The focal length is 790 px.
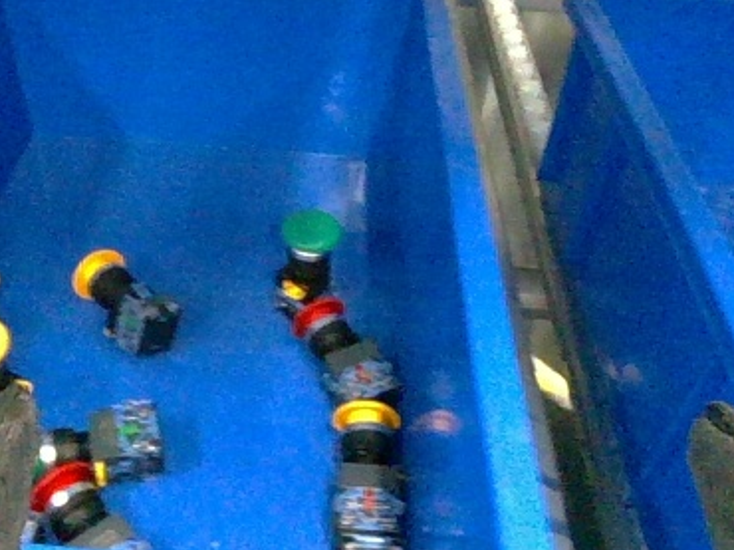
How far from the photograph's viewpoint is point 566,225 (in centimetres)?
60.7

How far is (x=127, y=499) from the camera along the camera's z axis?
43.7 centimetres

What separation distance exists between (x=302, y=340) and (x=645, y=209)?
0.231m

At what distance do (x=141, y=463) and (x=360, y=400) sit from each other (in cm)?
13.2

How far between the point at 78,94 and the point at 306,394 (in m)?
0.358

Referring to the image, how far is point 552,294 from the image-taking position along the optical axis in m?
0.579

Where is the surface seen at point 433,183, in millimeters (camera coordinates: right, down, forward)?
(38, -54, 473)

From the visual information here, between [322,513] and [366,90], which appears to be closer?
[322,513]

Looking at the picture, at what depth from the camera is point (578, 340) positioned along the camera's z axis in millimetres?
545

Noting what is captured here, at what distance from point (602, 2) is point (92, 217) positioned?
444mm

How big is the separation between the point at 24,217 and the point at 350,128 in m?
0.289

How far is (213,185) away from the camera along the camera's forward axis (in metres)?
0.673

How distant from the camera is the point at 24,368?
19.52 inches

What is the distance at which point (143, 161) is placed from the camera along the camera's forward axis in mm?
687

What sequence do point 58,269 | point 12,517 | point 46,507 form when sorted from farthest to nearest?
point 58,269 > point 46,507 > point 12,517

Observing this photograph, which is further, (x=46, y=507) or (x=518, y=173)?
(x=518, y=173)

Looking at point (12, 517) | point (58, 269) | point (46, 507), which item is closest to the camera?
point (12, 517)

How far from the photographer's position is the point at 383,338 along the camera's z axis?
21.48 inches

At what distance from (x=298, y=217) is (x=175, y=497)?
209mm

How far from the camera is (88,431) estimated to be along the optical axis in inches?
17.42

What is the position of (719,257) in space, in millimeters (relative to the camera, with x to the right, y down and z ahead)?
(164, -9, 390)

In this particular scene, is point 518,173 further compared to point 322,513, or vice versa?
point 518,173

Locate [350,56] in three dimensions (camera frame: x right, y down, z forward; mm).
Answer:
(-15, -186, 670)
